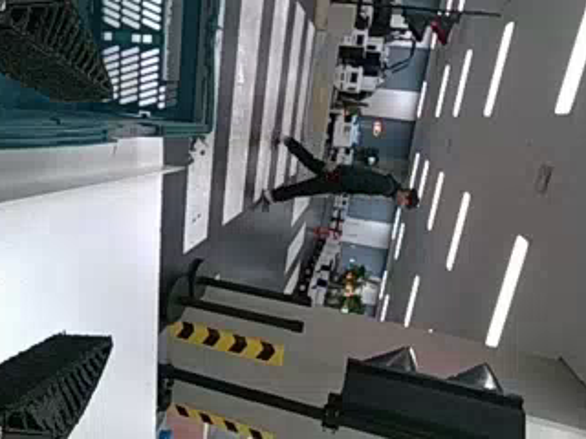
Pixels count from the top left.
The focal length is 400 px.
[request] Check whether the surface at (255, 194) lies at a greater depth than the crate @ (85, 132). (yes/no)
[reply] Yes.
